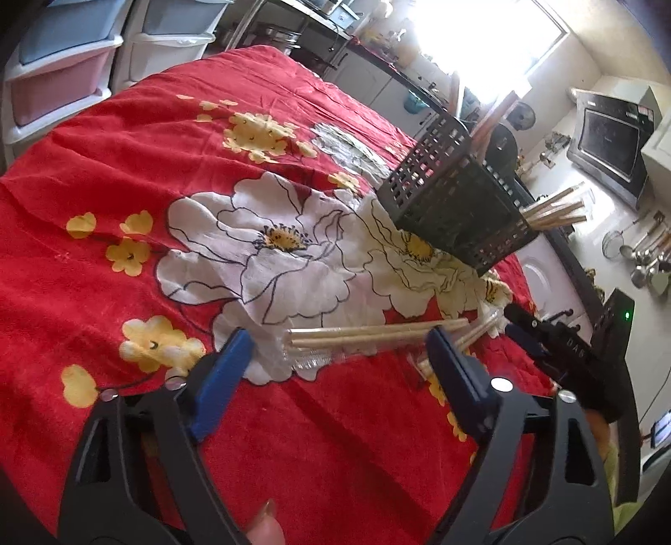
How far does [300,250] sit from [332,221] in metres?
0.04

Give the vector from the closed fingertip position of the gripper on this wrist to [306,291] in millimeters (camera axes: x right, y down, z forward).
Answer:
(-15, -21, 9)

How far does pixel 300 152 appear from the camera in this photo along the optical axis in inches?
8.96

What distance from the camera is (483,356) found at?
8.54 inches

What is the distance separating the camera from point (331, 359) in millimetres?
124

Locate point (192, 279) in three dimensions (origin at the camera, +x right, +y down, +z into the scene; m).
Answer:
(-0.065, 0.006, 0.105)

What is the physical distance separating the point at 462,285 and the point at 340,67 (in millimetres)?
1936

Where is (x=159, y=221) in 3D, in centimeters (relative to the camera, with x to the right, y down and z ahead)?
(-8.9, -2.4, 10.9)

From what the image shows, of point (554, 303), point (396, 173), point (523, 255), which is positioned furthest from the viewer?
point (523, 255)

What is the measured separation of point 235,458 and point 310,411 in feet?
0.13

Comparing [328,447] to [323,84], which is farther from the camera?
[323,84]

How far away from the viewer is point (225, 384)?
0.08 metres

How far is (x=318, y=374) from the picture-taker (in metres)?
0.12

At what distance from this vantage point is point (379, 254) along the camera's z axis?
20.2 centimetres

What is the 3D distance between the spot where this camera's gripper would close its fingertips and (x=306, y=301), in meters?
0.02

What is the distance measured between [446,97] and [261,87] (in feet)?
7.46

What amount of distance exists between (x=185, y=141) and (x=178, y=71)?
0.525ft

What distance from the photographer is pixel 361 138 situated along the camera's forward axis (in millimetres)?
340

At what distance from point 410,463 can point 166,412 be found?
0.12 meters

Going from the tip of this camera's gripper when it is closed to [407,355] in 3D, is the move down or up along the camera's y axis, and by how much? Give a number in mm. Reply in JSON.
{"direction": "down", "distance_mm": 23}

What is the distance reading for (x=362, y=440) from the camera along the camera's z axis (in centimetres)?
10.4

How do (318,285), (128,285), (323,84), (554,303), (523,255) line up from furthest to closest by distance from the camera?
(523,255)
(554,303)
(323,84)
(318,285)
(128,285)

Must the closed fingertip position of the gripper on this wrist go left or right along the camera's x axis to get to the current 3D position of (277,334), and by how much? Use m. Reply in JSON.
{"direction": "left", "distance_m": 0.026}

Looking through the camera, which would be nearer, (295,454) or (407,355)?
(295,454)

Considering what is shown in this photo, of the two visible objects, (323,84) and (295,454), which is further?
(323,84)

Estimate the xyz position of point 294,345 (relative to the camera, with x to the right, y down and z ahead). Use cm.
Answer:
(-1.9, 3.6, 11.6)

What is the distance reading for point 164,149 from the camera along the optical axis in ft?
0.43
